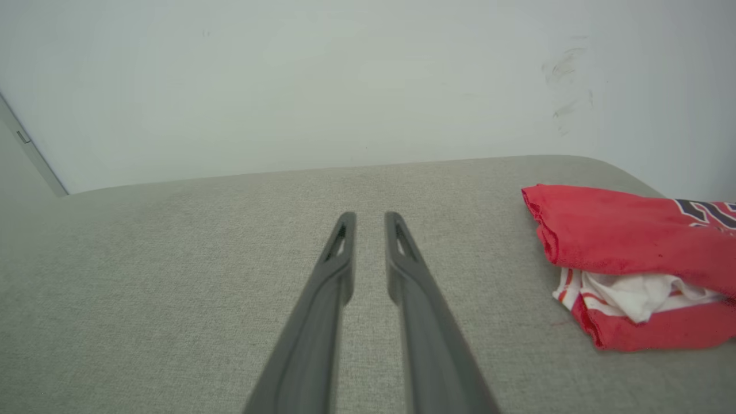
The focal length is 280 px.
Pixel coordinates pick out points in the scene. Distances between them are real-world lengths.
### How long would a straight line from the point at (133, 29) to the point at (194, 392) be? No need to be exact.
~775 mm

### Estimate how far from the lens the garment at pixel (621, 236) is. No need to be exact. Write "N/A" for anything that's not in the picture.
~212 mm

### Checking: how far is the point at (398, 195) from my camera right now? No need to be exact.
~374 mm

